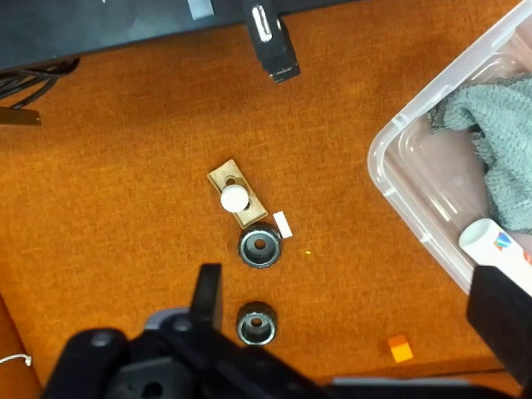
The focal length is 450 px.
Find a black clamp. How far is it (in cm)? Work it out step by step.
Location: (272, 43)
Opposite edges: (252, 44), (287, 32)
Size in the image = sqrt((287 - 252)**2 + (44 - 32)**2) = 37 px
Physical size ~ 2.1 cm
Distance from the camera = focal length * physical size / size in the image = 450 * 2.1 / 37 = 25.5 cm
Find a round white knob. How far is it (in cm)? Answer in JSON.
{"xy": [235, 198], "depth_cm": 60.0}
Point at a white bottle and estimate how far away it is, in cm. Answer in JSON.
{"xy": [509, 257], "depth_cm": 57.2}
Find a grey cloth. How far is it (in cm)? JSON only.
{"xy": [519, 151], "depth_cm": 52.6}
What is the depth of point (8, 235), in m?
0.65
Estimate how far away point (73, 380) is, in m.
0.09
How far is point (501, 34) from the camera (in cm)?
43.0
